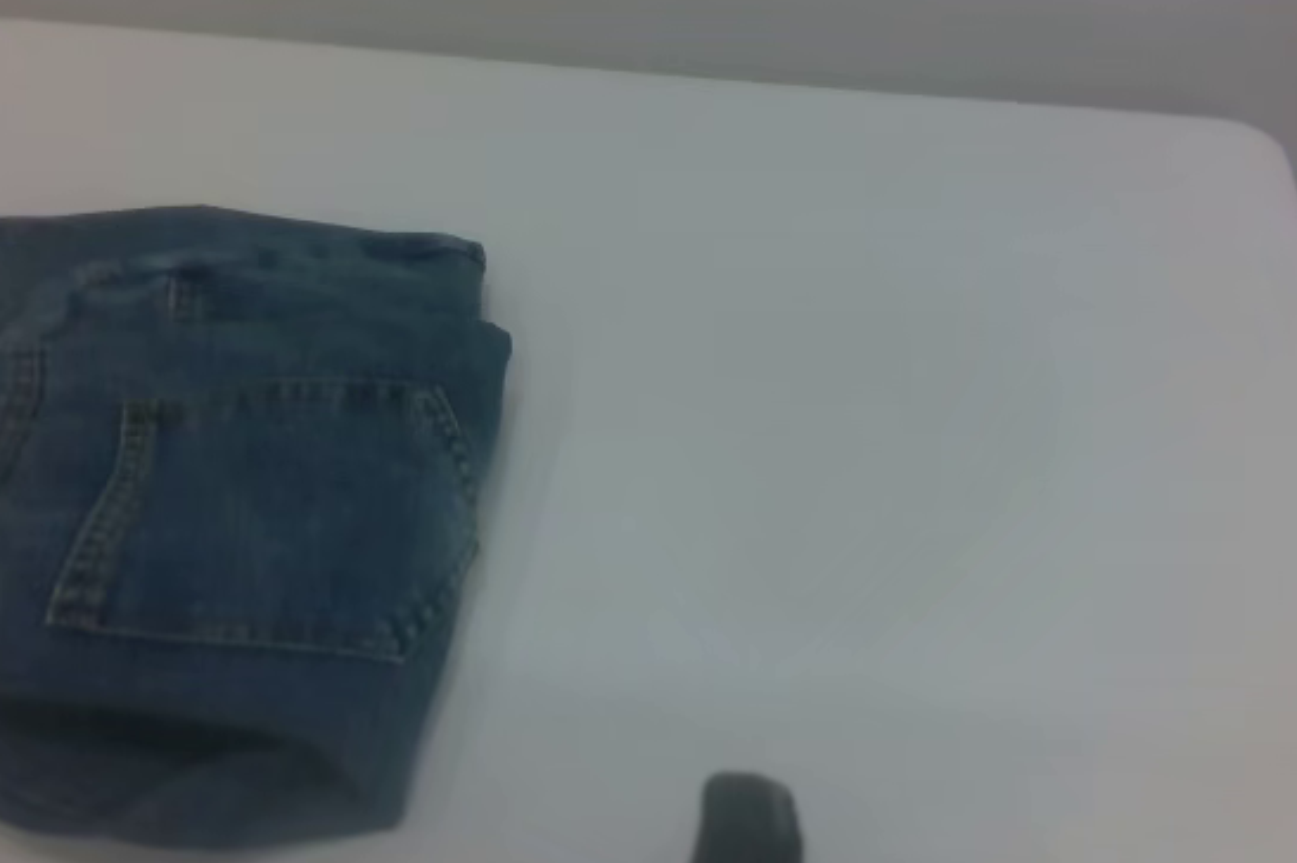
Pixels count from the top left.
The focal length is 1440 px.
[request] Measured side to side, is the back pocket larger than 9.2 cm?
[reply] Yes
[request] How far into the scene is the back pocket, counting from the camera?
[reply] 50.3 cm
